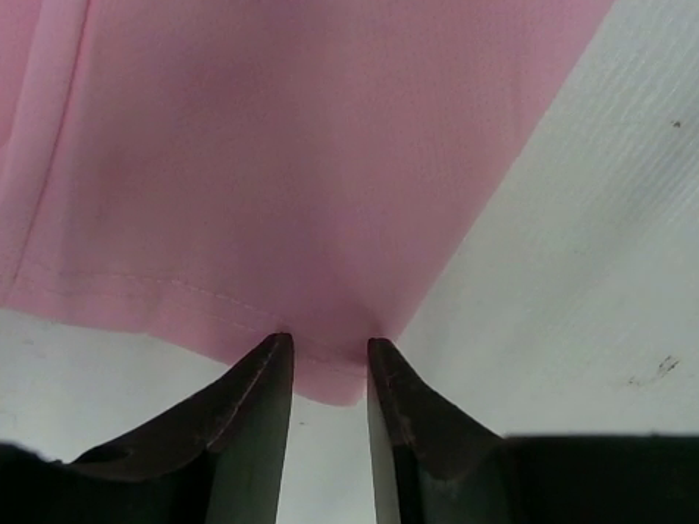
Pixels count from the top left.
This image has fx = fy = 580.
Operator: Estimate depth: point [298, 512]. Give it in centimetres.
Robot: 21.0
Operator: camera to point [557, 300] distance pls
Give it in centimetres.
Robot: 16.6
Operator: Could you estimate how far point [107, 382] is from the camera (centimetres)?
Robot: 16.7
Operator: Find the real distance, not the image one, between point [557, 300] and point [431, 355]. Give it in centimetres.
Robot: 4.0
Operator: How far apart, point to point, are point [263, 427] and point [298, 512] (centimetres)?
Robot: 12.5
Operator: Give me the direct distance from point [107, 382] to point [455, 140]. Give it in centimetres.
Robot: 12.0
